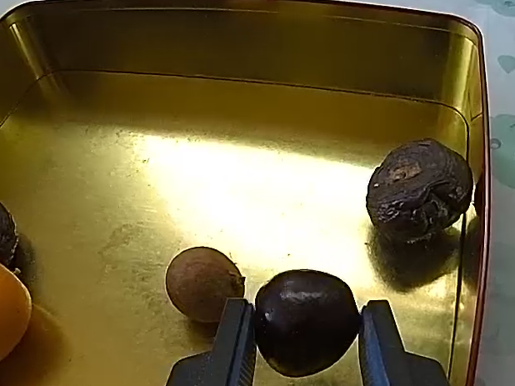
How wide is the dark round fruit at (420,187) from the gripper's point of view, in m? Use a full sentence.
The dark round fruit at (420,187) has a width of 0.037 m.
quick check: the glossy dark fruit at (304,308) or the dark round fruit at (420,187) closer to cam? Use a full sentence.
Of the glossy dark fruit at (304,308) and the dark round fruit at (420,187), nearest the camera position is the glossy dark fruit.
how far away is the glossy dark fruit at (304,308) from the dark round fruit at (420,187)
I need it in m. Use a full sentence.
In the real scene, the dark round fruit at (420,187) and the glossy dark fruit at (304,308) are separated by 0.067 m, point to point.
